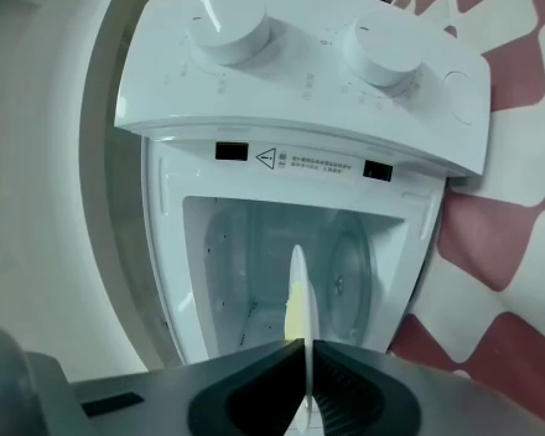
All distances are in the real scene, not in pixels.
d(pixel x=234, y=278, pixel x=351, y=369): 32 cm
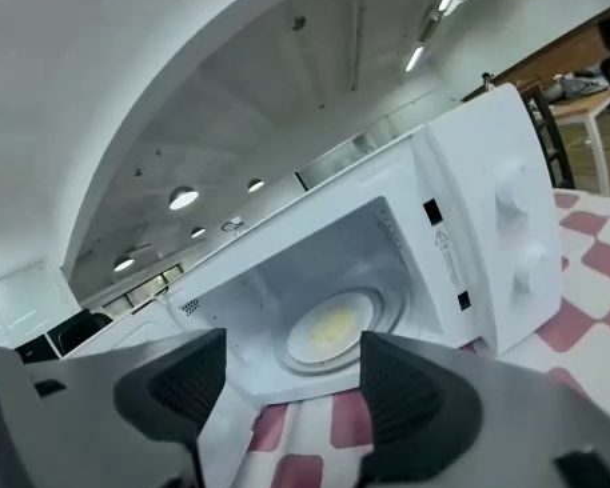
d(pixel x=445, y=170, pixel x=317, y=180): 576 cm
